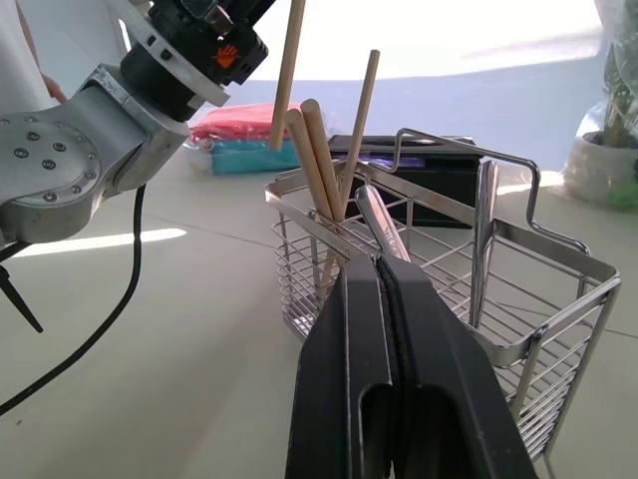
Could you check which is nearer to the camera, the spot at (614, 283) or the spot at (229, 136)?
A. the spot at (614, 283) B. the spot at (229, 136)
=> A. the spot at (614, 283)
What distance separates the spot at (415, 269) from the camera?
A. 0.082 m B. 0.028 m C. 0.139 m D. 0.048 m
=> A. 0.082 m
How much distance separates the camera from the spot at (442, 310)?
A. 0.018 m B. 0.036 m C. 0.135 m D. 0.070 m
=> D. 0.070 m
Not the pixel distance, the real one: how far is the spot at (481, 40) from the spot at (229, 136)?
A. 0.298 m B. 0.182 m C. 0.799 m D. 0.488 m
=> D. 0.488 m
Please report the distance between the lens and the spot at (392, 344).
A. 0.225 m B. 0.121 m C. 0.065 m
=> C. 0.065 m
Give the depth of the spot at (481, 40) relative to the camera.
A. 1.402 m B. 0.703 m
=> B. 0.703 m
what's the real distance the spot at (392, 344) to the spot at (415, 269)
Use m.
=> 0.022 m.
